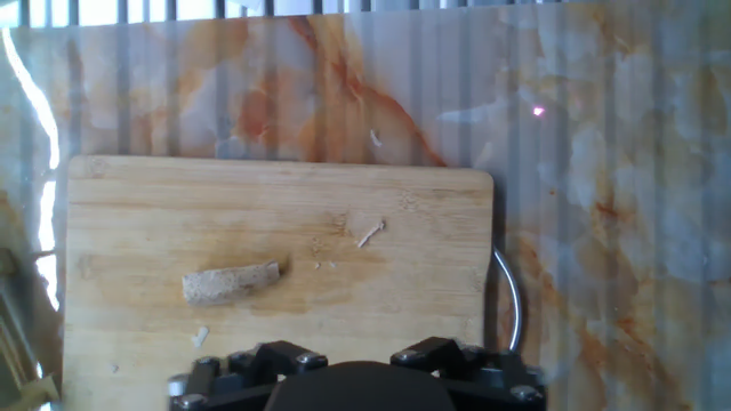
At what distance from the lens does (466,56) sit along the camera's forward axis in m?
0.428

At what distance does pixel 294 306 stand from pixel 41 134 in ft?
0.822

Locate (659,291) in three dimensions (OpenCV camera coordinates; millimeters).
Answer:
(240, 75, 428)

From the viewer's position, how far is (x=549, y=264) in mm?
428

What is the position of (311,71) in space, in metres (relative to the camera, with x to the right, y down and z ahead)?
(-0.048, -0.107, 0.426)

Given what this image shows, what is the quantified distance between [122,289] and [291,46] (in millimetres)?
237

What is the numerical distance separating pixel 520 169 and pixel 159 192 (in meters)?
0.292

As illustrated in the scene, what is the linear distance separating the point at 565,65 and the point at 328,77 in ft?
0.645

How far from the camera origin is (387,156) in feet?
1.401

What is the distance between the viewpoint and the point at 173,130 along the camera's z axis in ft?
1.395

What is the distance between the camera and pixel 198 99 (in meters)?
0.426

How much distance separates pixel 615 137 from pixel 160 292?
1.276ft

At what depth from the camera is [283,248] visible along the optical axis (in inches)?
16.13

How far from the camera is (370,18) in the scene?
42.7cm

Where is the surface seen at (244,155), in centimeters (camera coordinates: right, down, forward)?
(-10.2, -3.7, 42.6)

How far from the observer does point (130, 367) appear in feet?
1.340

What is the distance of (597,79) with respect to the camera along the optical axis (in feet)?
1.405

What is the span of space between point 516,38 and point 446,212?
0.157 m
